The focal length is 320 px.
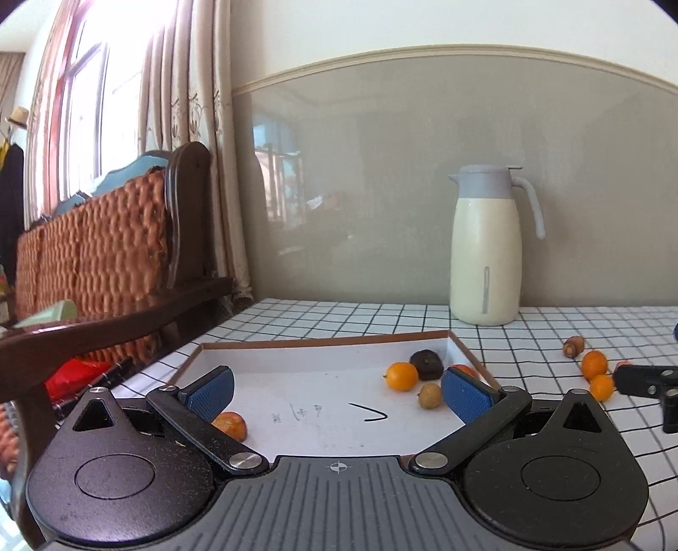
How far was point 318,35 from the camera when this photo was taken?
0.593 m

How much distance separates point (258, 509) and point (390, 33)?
81.9 cm

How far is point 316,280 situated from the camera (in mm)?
747

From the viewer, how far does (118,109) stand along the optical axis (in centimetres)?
100.9

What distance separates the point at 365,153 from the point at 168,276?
50.7 centimetres

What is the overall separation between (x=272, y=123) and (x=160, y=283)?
0.459 metres

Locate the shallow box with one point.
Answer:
(322, 345)

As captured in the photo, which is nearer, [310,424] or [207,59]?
[310,424]

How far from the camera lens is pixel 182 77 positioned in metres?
0.634

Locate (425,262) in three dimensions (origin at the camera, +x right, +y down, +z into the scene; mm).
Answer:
(183, -64, 653)

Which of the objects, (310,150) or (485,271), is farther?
(310,150)

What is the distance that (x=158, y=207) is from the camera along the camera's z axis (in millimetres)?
621

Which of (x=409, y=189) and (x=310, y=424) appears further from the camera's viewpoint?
(x=409, y=189)

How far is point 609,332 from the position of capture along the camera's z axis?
0.400 metres

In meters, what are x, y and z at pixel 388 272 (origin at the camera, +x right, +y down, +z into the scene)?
(0.109, -0.046, 0.684)

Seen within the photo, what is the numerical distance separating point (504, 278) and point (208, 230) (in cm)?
65.8

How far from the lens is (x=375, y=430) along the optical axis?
0.286 m

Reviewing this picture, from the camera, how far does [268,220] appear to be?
748 mm
